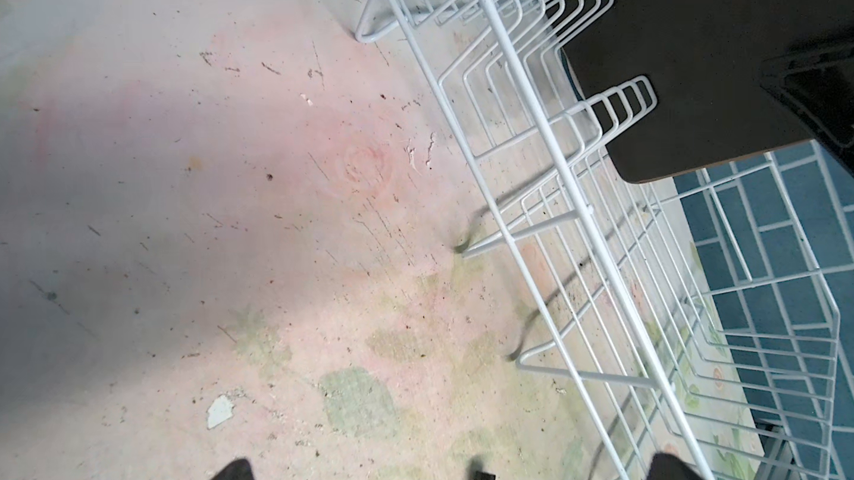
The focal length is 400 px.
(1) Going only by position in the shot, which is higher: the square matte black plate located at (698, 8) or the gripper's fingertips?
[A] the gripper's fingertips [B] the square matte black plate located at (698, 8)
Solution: B
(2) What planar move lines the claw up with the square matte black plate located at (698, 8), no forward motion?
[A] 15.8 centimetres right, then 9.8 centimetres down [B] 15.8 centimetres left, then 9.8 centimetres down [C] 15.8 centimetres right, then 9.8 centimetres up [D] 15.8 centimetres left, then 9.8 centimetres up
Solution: C
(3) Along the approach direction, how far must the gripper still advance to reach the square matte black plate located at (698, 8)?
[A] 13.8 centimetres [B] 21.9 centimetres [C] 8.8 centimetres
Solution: B
